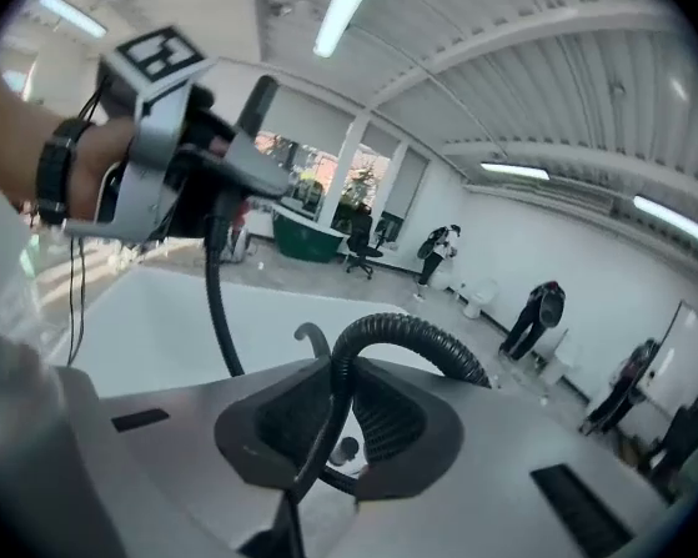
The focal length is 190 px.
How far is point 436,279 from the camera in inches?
154.45

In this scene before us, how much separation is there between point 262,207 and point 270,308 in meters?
2.696

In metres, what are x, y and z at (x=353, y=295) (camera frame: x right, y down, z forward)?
(0.066, 0.213, 2.448)

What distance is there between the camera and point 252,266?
7.160 feet

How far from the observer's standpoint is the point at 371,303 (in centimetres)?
109.7

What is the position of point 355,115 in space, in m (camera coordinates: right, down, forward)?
(0.125, -2.758, 2.542)

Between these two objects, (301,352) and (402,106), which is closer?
(301,352)

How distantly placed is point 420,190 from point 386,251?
1.494 metres

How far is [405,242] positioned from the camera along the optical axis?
4.028 metres

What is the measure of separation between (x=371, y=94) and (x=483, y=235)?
350.6 cm

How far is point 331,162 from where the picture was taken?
2.925 metres

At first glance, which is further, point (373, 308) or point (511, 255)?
point (511, 255)

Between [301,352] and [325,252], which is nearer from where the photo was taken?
[301,352]

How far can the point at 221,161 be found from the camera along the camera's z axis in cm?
11.2

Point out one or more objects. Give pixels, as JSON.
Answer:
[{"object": "ribbed hose", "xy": [418, 335]}]

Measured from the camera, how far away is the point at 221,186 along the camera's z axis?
13.4 centimetres

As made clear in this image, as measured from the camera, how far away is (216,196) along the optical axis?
0.135 m

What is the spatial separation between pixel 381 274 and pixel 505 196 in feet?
10.108
